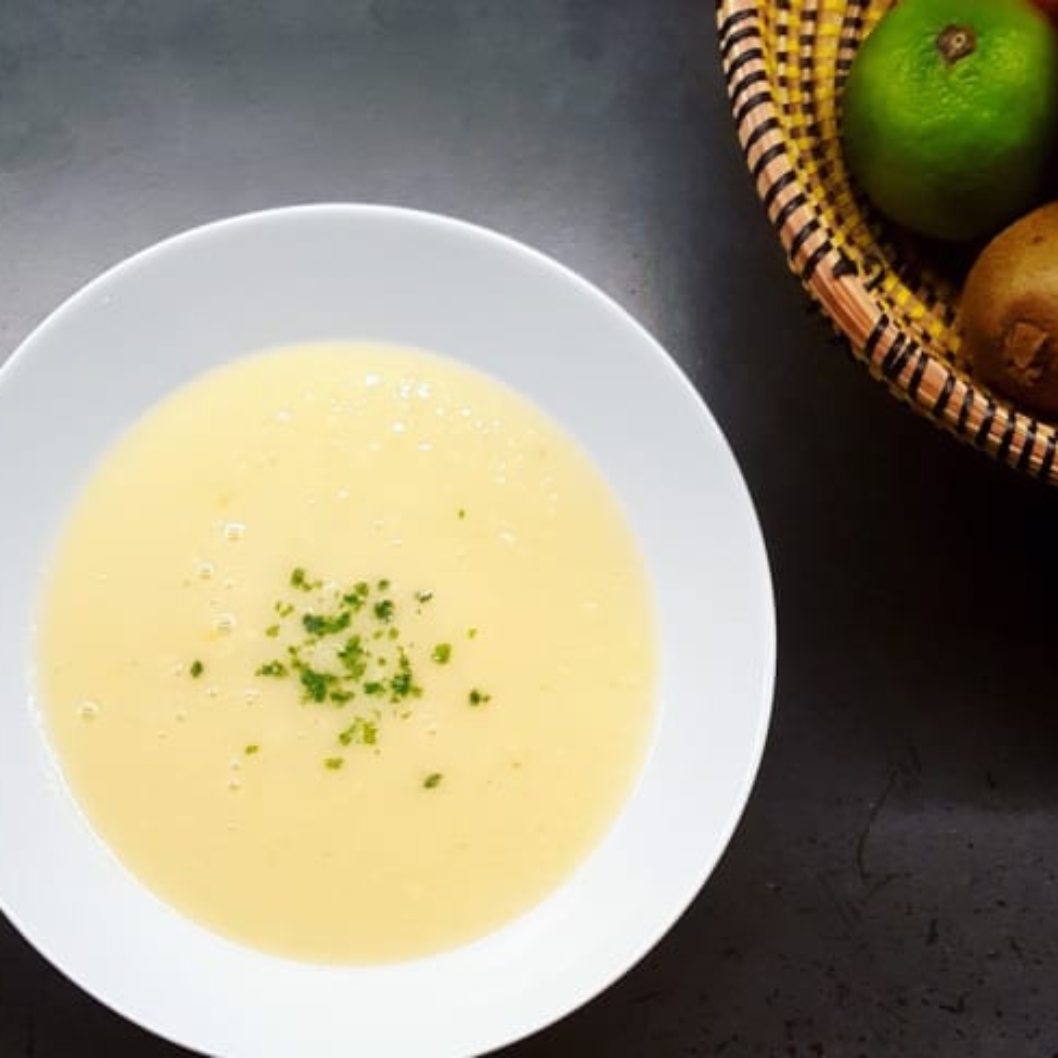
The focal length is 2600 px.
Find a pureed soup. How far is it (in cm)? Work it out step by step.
Location: (347, 653)
Edge pixels: (144, 419), (551, 887)
Span in the image = √((551 − 144)² + (887 − 419)²) = 620 px
True span ≈ 16.1 cm
Distance = focal length × true span / span in the image = 2600 × 16.1 / 620 = 67.5 cm
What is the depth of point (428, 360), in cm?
68.9
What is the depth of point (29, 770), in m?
0.674
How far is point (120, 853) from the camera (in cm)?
67.9
